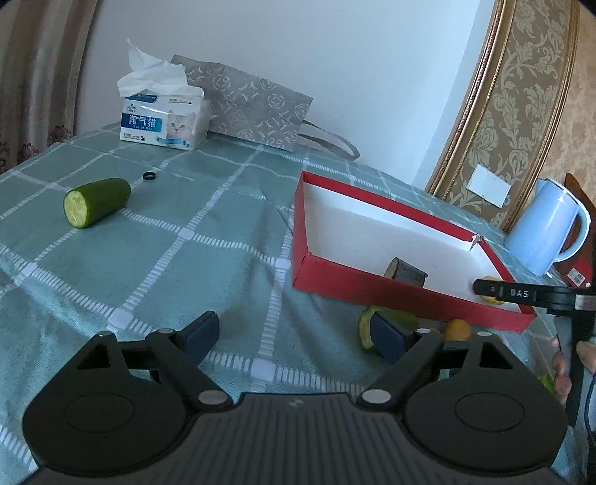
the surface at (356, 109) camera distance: 28.7in
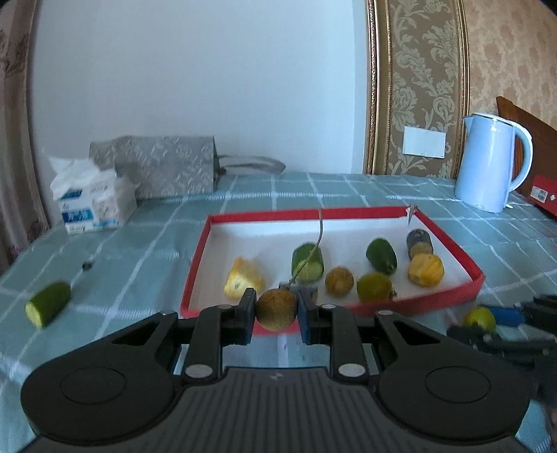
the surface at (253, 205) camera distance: 18.4in
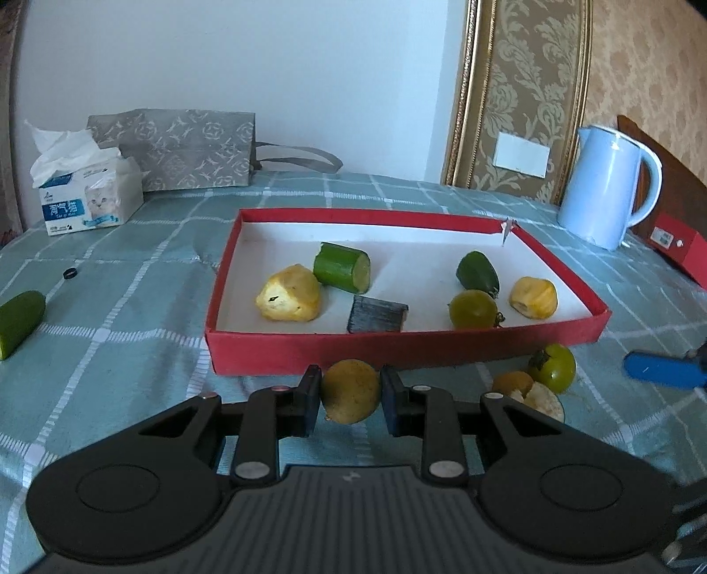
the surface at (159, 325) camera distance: 8.0in
